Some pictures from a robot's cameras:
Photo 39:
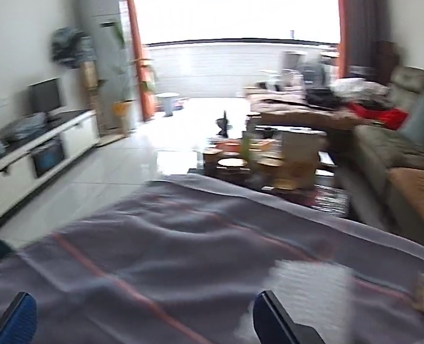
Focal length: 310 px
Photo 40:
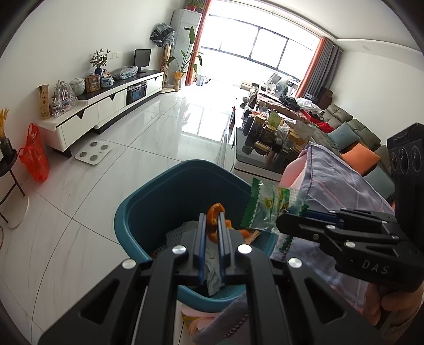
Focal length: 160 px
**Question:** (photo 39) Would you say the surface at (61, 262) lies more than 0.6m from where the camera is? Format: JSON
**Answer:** {"estimate": false}

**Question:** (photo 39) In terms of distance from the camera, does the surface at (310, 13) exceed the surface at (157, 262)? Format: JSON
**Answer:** {"estimate": true}

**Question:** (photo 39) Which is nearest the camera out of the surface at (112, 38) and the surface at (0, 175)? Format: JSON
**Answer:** {"estimate": "surface at (0, 175)"}

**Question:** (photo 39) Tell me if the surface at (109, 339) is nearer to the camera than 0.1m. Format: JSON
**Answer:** {"estimate": false}

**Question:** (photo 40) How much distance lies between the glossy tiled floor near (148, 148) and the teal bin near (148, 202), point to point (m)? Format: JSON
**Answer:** {"estimate_m": 1.25}

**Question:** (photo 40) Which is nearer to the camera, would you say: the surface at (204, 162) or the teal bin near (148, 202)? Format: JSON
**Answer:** {"estimate": "teal bin near (148, 202)"}

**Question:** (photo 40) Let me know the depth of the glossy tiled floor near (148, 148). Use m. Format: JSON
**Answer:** {"estimate_m": 1.35}

